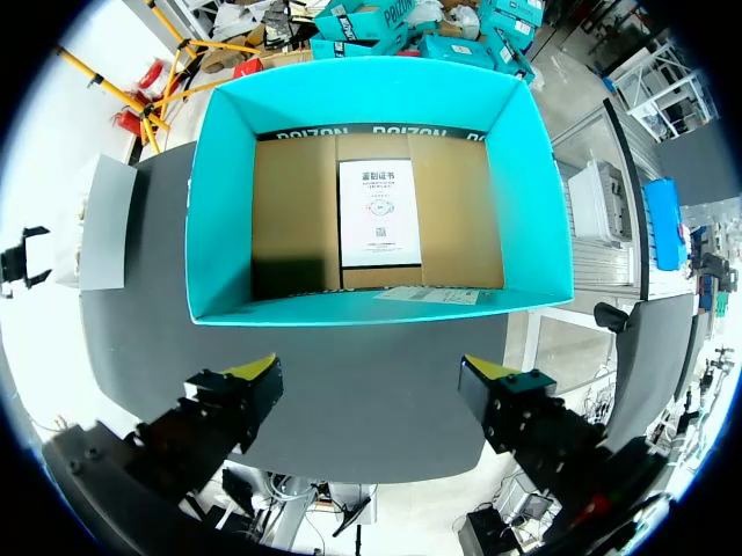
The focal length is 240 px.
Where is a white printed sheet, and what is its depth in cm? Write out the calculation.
Pixel: (376, 210)
Edge pixels: (339, 215), (416, 212)
Size in pixels = √((416 - 339)² + (215 - 212)²) = 77 px
True size ≈ 11.3 cm
Distance = focal length × true size / size in pixels = 240 × 11.3 / 77 = 35.2 cm
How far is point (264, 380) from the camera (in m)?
0.09
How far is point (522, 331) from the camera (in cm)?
113.0
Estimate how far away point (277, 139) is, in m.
0.34
